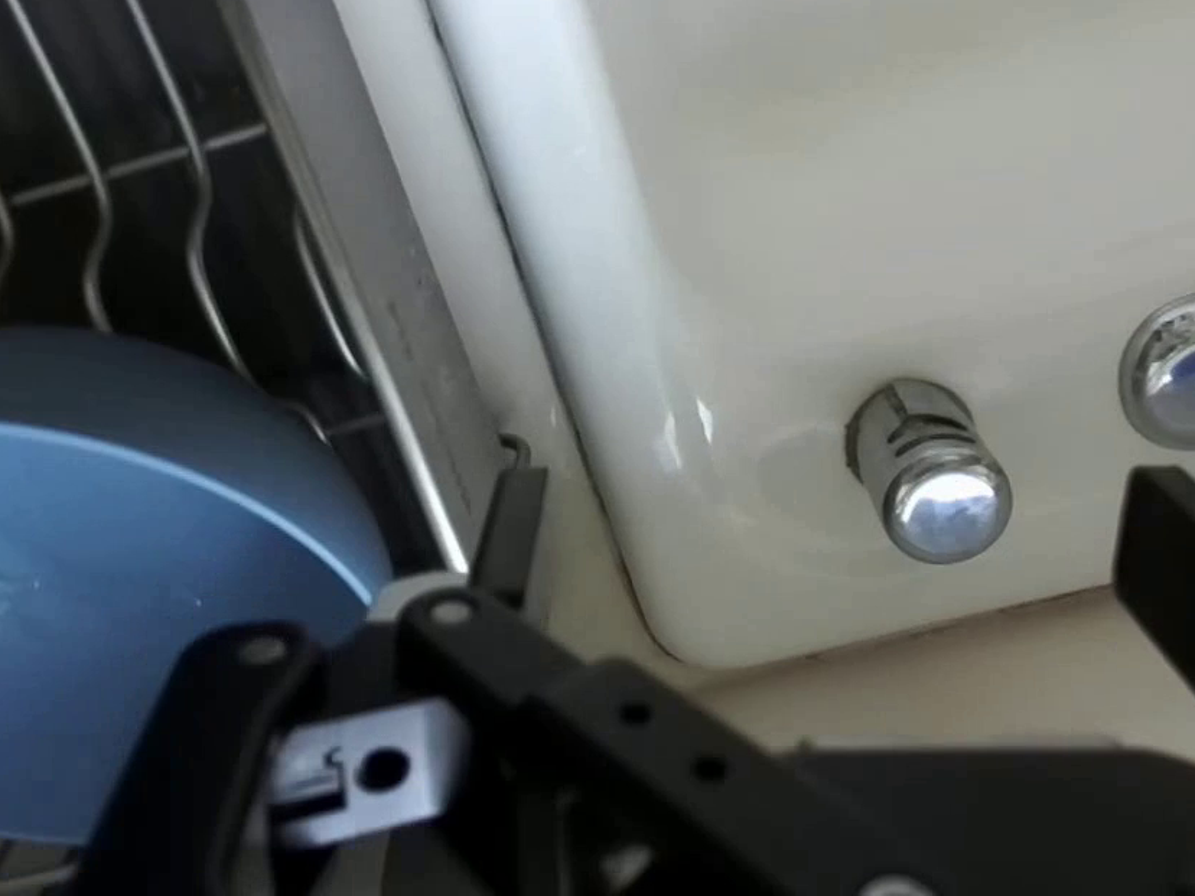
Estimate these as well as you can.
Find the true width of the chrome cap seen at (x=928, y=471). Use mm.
38
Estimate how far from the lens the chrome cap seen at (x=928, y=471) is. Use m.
0.323
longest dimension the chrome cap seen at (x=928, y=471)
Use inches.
2.5
